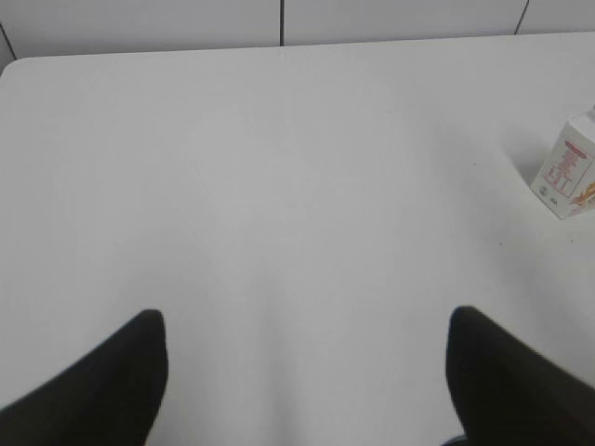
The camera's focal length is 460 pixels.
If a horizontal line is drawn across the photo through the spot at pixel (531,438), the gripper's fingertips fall above it.
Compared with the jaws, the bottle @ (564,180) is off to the right.
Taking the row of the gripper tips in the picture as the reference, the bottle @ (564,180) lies above it.
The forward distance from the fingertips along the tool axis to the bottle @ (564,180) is 30.0 cm.
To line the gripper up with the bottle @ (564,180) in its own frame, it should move 23.6 cm to the right and 5.1 cm down.
